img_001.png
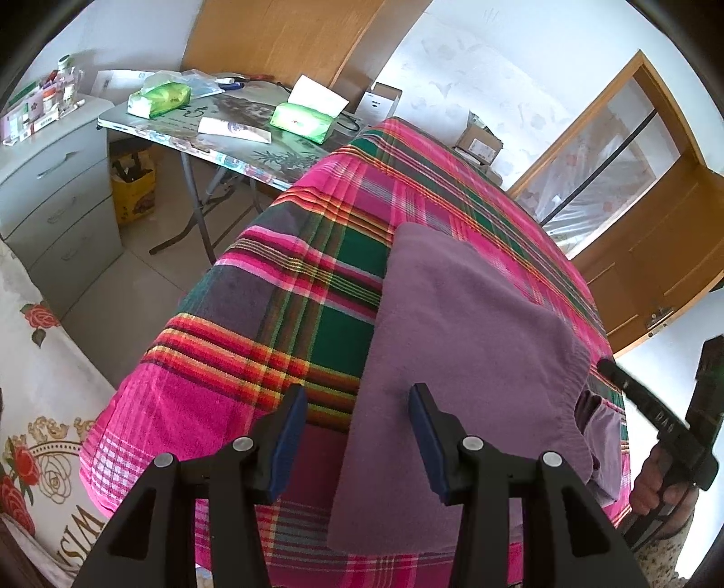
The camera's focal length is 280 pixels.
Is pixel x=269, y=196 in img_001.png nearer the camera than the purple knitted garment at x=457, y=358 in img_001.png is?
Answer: No
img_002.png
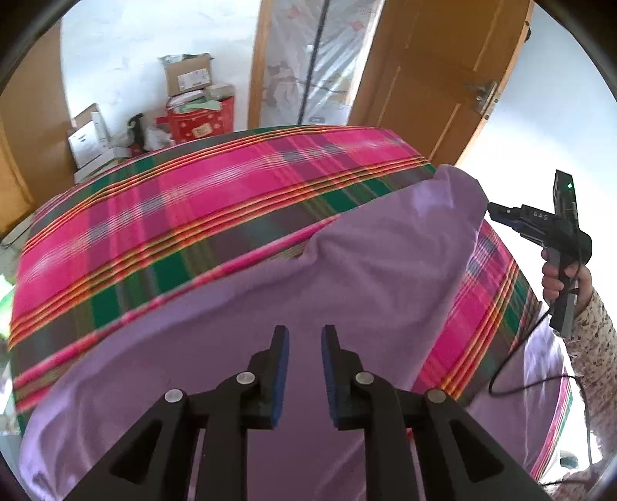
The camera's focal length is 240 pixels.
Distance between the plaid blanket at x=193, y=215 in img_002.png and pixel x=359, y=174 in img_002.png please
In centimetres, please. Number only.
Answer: 23
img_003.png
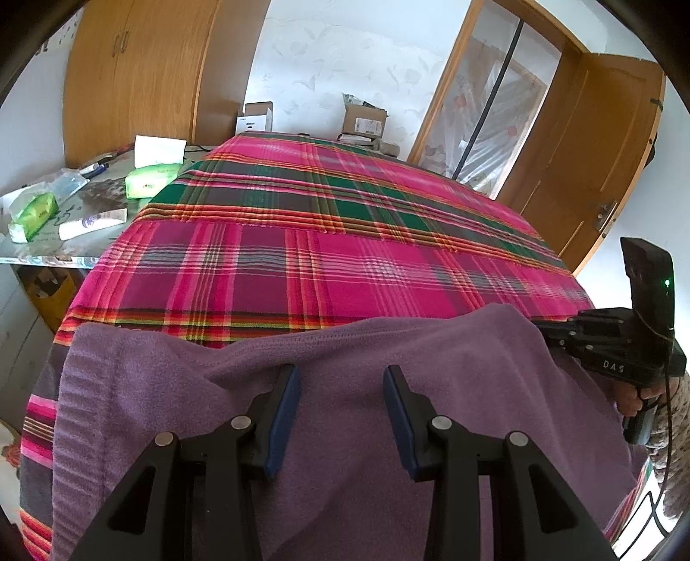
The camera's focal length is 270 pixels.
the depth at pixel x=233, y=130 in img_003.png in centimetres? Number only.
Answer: 106
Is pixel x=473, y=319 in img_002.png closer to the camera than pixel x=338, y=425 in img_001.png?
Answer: No
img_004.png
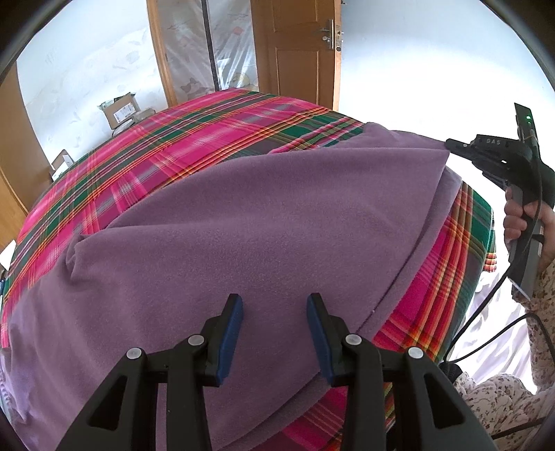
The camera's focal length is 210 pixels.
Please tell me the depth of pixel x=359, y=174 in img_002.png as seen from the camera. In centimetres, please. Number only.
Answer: 32
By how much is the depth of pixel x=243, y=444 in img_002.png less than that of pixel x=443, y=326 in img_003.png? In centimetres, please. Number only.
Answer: 12
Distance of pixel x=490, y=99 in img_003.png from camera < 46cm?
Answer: No
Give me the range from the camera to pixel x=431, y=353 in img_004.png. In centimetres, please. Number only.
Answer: 10
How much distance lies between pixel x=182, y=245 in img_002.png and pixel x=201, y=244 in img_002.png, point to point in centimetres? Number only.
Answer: 2
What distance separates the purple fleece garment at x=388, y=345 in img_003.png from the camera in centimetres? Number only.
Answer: 15
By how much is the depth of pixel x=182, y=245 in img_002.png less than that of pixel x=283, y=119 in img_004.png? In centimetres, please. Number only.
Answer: 11
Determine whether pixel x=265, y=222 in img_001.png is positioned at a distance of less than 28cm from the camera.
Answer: Yes
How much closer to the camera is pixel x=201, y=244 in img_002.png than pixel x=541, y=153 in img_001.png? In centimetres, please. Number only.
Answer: 84
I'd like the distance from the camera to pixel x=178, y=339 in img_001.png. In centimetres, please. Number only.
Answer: 11
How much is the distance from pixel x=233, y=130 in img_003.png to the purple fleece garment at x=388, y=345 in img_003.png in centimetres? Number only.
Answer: 140
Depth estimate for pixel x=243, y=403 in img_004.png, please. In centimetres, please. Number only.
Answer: 9
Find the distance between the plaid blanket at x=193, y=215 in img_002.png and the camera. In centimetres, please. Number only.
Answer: 23
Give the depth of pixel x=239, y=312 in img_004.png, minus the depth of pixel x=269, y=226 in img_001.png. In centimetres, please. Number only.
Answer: -6
